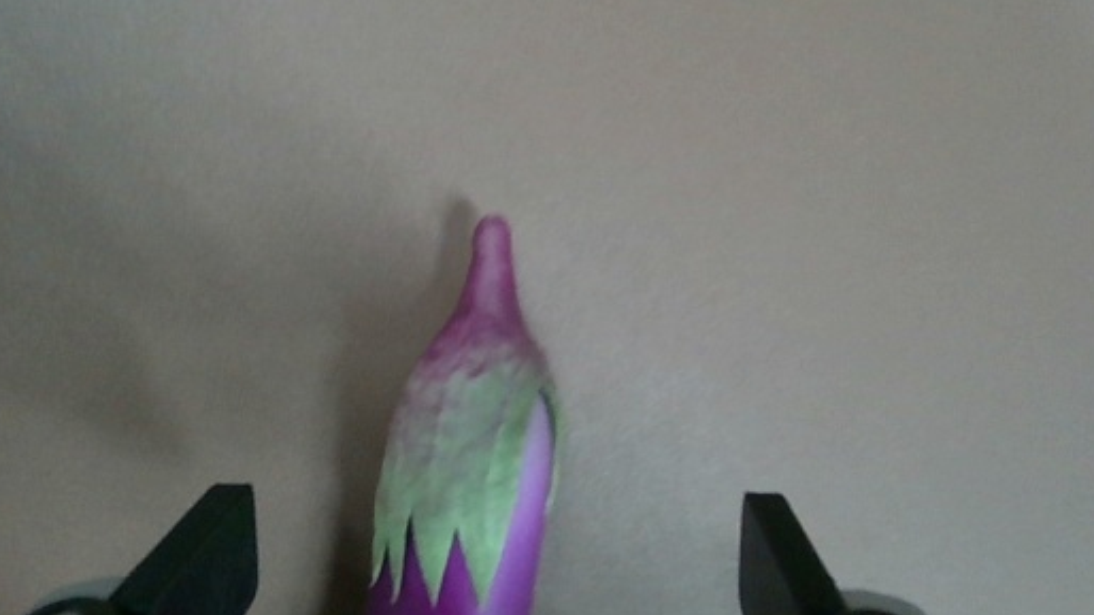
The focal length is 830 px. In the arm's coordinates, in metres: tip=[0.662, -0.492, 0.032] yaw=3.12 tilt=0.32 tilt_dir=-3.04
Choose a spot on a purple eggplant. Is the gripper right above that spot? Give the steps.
Purple eggplant: at (467, 479)
Spot straight below the gripper: (499, 540)
Offset right in the image: about -0.006 m
Offset up in the image: about 0.014 m
Image right, in the arm's axes = (cos(yaw), sin(yaw)) = (cos(3.12), sin(3.12)) = (-1.000, 0.022)
Image up, in the arm's axes = (-sin(yaw), cos(yaw)) = (-0.022, -1.000)
Move = offset right * image right + offset up * image up = -0.006 * (-1.000, 0.022) + 0.014 * (-0.022, -1.000) = (0.006, -0.014) m
Target = tip + move = (0.662, -0.492) + (0.006, -0.014) = (0.668, -0.506) m
Distance to move = sqrt(0.006^2 + (-0.014)^2) = 0.015 m
Lined up (within 0.02 m)? 0.015 < 0.02, so yes
